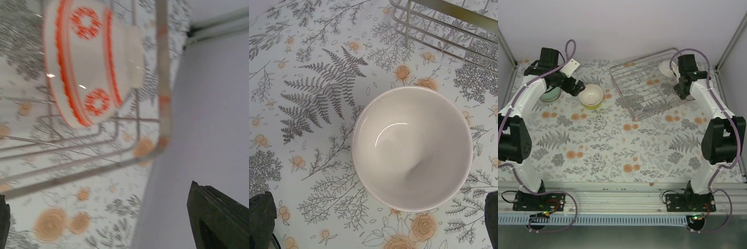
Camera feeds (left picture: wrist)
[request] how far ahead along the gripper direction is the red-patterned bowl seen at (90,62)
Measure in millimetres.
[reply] 85 mm
